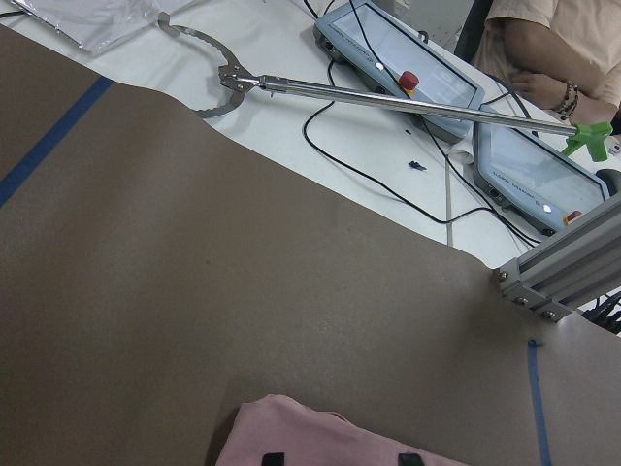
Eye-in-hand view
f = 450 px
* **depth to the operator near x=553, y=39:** 109.3 centimetres
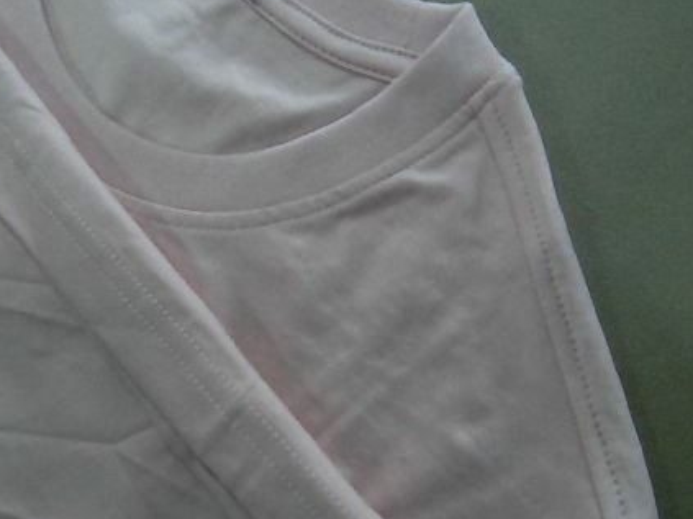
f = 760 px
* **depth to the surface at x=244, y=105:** 20.9 centimetres
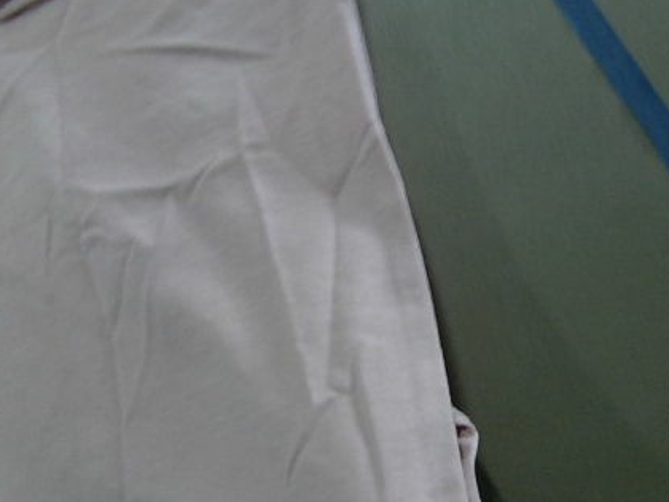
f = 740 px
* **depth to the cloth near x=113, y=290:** 25.4 centimetres
